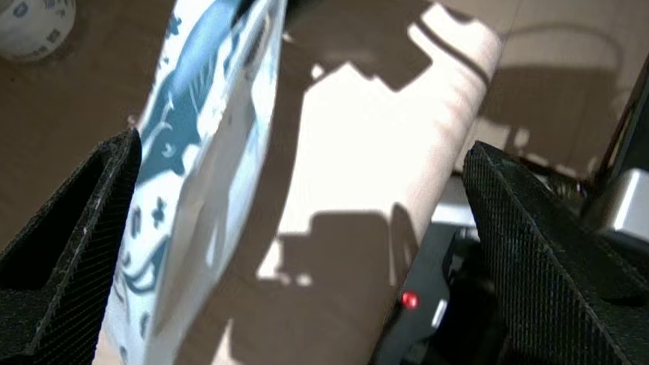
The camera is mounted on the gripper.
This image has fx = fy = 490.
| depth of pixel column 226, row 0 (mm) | 232 |
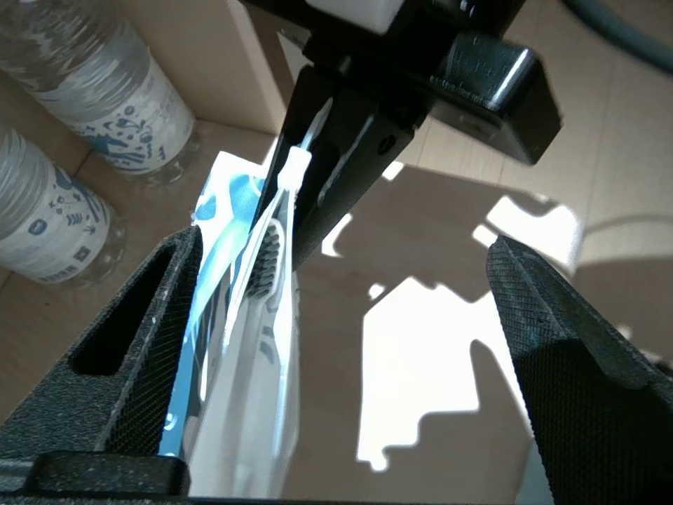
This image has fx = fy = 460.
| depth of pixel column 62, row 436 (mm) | 62 |
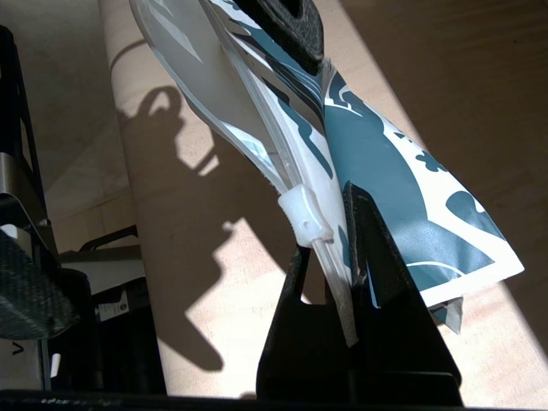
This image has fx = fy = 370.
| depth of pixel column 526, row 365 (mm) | 184 |
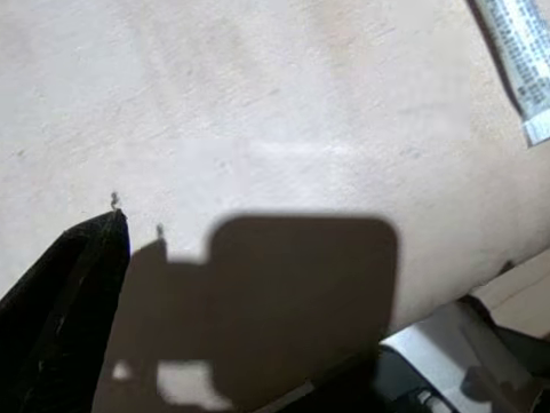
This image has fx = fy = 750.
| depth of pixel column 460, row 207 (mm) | 187 |
